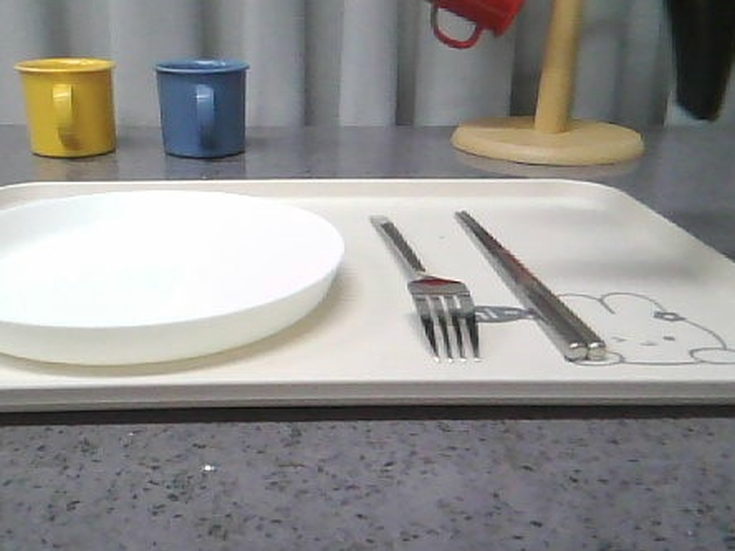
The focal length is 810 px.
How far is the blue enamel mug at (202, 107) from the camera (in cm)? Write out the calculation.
Edges: (161, 107), (244, 107)
Actual size ≈ 6.4 cm
Size in the image = 244 - 161 = 83 px
Distance from the camera = focal length * actual size / size in the image = 810 * 6.4 / 83 = 62.5 cm
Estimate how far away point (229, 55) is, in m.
0.811
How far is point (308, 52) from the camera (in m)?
0.805
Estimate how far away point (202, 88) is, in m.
0.607
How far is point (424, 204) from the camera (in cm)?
49.9
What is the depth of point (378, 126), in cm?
76.9
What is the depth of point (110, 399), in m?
0.260
